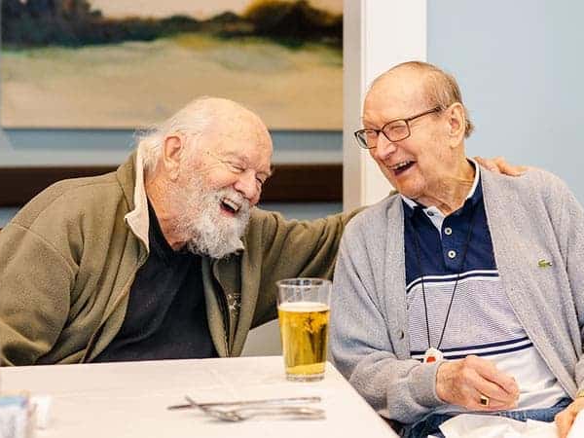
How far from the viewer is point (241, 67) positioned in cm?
400

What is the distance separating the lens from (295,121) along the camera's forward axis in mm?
4063

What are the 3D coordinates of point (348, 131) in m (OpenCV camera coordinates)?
(0.16, -0.25, 2.85)

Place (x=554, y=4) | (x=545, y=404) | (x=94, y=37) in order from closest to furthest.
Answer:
(x=545, y=404) < (x=554, y=4) < (x=94, y=37)

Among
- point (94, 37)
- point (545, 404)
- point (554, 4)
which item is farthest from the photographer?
point (94, 37)

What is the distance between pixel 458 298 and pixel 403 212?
25 cm

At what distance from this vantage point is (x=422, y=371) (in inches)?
79.8

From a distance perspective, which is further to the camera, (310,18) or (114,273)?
(310,18)

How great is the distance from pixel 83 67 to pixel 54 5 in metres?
0.25

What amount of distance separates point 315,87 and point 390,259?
1938mm

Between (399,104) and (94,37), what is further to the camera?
(94,37)

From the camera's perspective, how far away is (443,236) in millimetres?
2254

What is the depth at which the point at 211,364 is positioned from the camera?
194 centimetres

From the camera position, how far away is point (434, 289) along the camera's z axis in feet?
7.25

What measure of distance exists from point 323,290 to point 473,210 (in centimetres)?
62

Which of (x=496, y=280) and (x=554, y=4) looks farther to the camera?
(x=554, y=4)

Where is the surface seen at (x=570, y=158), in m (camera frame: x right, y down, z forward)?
(0.76, -0.17, 2.76)

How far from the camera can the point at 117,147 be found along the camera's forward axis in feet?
12.9

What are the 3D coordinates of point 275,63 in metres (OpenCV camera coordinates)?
(-0.06, -0.62, 4.03)

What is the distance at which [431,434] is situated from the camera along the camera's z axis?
6.90 ft

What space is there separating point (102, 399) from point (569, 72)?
1678 millimetres

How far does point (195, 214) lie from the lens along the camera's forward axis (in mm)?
2390

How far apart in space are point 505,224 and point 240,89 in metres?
1.97
